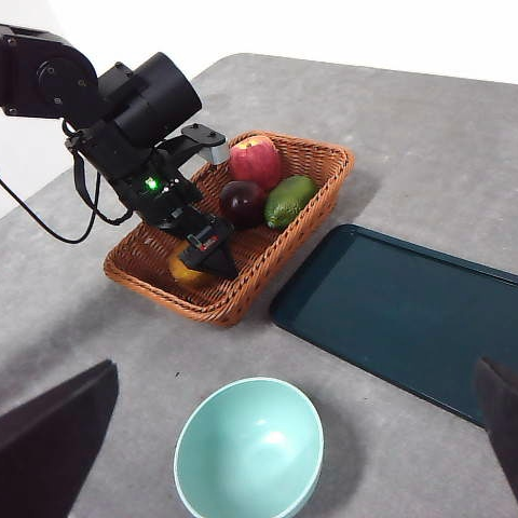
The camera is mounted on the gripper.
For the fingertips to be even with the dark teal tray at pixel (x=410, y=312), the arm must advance 34 cm.
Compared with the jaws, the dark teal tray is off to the right.
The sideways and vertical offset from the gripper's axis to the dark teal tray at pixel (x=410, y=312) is 12 cm right and 16 cm down.
